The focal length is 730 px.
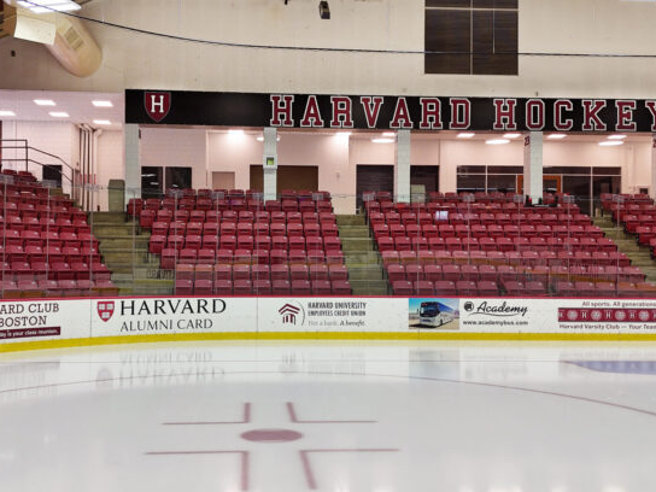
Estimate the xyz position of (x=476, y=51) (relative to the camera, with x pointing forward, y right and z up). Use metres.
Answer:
(22.11, 4.49, 5.89)

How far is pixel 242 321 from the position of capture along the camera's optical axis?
14889 millimetres

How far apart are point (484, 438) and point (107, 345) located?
9.04m

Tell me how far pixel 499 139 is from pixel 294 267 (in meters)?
14.5

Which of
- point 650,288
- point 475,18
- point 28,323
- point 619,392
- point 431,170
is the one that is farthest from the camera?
point 431,170

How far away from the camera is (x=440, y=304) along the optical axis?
15.4m

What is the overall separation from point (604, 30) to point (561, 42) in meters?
1.41

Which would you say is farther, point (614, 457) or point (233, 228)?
point (233, 228)

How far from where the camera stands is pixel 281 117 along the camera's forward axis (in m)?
21.1

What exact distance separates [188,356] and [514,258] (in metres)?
7.54

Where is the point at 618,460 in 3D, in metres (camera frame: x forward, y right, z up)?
(5.73, 2.26, -1.67)

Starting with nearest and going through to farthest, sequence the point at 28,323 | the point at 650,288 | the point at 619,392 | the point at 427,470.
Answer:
1. the point at 427,470
2. the point at 619,392
3. the point at 28,323
4. the point at 650,288

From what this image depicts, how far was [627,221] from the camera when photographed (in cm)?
1915

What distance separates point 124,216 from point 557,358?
1078 cm

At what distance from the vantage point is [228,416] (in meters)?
7.24

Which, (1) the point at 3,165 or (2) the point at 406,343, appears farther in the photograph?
(1) the point at 3,165

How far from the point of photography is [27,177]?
59.9 feet

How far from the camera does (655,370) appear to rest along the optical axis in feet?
35.3

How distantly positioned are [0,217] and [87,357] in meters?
4.01

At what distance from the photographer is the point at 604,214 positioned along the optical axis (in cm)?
1953

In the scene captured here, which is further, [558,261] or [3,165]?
[3,165]

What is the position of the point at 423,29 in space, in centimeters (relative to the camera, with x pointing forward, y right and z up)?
(2192, 287, 650)

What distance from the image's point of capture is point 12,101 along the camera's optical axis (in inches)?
830
